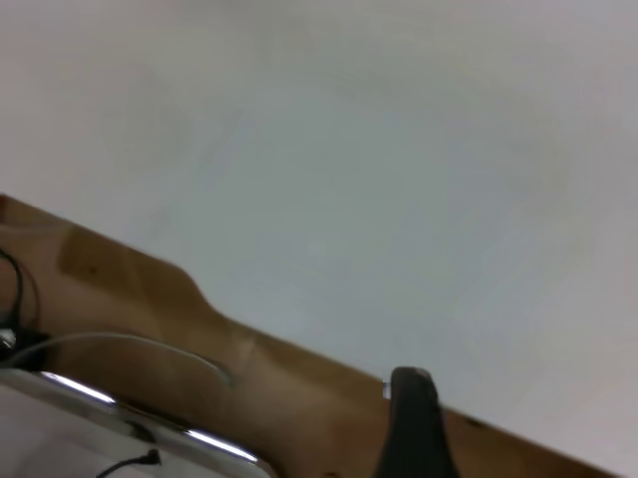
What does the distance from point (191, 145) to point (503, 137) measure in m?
0.269

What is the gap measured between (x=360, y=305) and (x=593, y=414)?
201 millimetres

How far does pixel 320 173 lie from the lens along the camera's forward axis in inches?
20.42

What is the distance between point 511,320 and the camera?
49.6 centimetres

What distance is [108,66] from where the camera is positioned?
53.3 centimetres

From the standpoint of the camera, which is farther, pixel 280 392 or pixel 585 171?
pixel 585 171

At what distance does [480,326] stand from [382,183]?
14.3 cm

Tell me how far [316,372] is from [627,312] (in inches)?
10.18

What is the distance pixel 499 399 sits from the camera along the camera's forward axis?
0.483 metres

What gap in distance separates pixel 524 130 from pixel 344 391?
27.2 cm

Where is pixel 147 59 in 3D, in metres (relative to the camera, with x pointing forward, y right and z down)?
(0.535, -0.146, -0.162)

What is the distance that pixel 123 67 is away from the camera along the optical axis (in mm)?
533

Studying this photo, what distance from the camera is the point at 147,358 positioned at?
0.488 meters

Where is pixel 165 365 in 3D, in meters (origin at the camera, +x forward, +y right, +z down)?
(0.487, -0.118, 0.098)

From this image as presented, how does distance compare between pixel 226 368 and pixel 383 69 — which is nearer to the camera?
pixel 226 368

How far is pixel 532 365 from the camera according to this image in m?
0.489

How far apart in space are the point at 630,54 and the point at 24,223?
546 mm

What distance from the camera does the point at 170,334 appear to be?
491 millimetres

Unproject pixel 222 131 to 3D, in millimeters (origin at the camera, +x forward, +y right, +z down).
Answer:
(524, -78, -97)

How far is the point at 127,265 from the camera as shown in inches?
19.75
